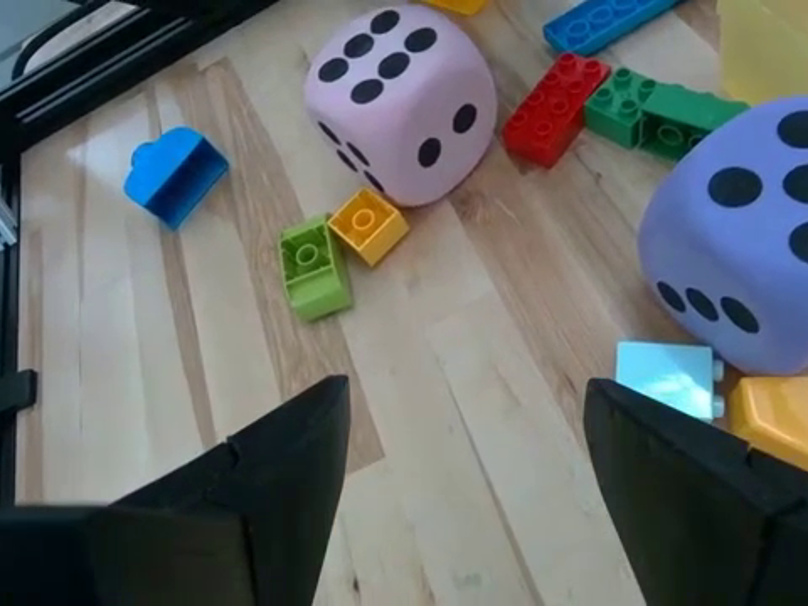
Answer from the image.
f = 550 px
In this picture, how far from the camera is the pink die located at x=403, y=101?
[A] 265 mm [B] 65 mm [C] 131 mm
A

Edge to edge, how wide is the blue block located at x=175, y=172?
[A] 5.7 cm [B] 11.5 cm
A

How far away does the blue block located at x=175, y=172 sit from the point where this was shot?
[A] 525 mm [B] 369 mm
B

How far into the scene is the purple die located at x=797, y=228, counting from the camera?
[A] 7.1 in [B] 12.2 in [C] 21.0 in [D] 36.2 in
A

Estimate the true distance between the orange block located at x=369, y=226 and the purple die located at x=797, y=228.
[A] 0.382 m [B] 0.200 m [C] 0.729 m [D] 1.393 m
B

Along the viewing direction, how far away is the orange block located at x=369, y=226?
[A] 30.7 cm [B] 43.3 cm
A

